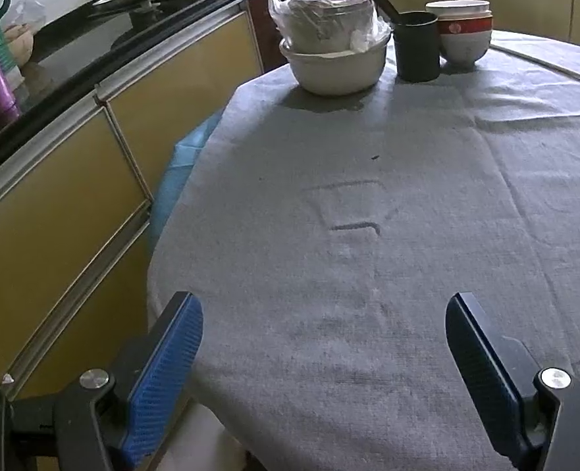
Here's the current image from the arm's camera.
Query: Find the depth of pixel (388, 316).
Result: roughly 0.33 metres
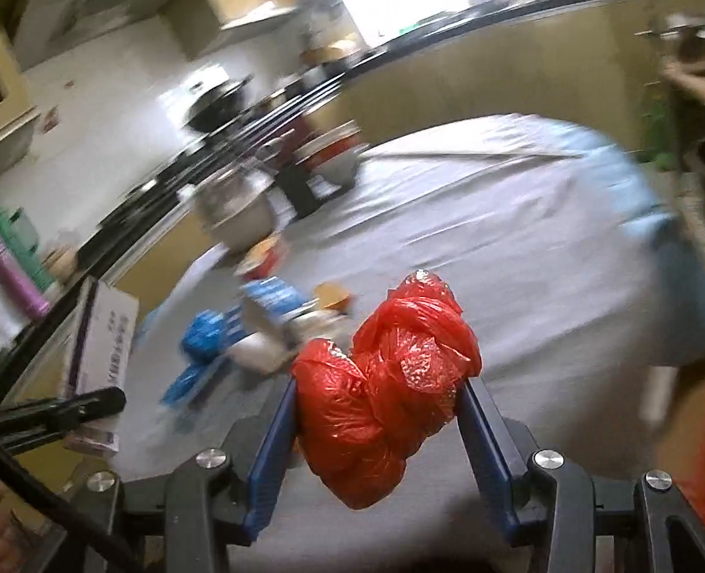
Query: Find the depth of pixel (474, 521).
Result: roughly 0.19 metres
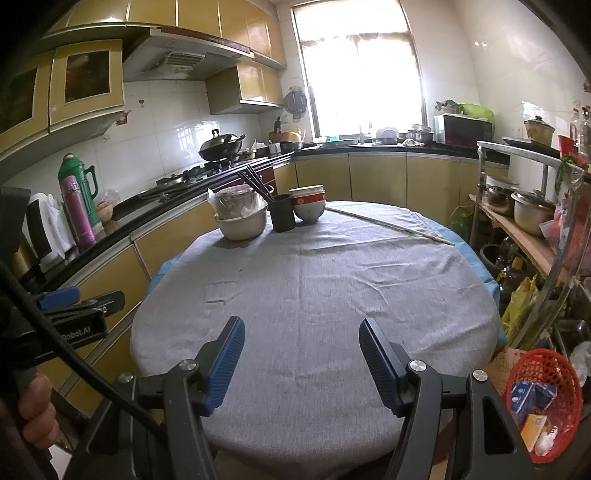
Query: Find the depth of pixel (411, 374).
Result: roughly 0.07 metres
